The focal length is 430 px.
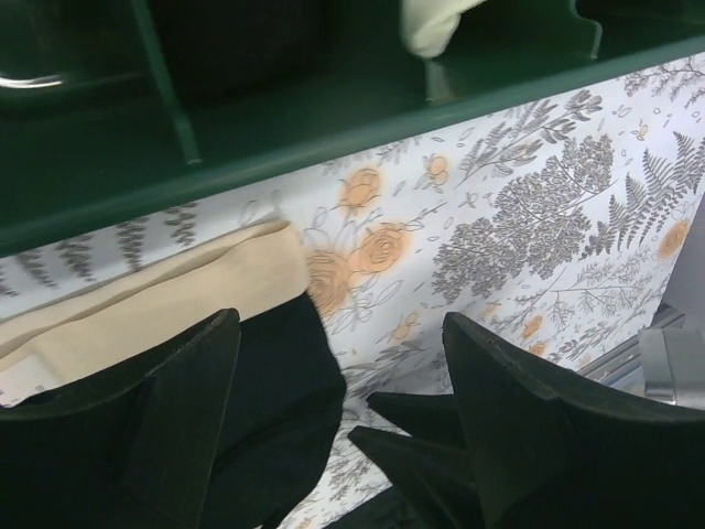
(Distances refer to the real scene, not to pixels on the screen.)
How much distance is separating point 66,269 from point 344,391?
6.32 inches

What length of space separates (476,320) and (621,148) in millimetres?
151

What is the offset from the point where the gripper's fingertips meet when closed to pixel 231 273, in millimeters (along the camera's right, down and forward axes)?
(-49, -16, 44)

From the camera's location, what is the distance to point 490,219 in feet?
0.855

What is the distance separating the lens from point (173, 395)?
0.308ft

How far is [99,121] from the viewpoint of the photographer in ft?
0.378

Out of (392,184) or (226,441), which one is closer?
(392,184)

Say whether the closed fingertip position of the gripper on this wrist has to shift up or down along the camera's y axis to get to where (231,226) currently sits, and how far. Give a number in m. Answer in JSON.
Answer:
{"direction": "up", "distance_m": 0.036}

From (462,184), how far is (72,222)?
0.651 feet

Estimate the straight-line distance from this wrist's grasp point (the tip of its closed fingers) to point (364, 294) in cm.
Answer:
9.3

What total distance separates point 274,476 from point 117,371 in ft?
0.659

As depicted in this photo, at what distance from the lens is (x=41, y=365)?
174 mm

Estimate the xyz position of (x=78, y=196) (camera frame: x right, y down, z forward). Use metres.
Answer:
(-0.050, -0.013, 0.080)

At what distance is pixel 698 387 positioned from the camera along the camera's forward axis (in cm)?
15.4

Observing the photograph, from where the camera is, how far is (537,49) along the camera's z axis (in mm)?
132

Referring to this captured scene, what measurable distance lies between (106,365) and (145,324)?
2.5 cm

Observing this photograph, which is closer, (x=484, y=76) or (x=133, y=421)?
(x=133, y=421)

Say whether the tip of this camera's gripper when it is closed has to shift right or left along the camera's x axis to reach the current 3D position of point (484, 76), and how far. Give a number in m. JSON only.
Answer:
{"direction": "right", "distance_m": 0.040}

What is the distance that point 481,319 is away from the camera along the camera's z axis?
309 mm

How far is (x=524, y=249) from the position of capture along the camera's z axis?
0.293 metres

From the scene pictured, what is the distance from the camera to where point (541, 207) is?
279 mm

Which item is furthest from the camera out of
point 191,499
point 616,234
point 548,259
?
point 616,234

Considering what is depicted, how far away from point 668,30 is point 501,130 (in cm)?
9.4

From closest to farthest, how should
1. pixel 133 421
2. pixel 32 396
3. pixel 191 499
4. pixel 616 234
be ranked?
pixel 133 421
pixel 191 499
pixel 32 396
pixel 616 234

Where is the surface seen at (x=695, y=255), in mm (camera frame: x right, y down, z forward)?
(364, -14, 441)

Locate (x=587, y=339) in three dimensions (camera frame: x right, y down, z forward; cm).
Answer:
(23.6, 6.9, 41.4)

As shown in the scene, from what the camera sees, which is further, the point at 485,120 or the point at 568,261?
the point at 568,261
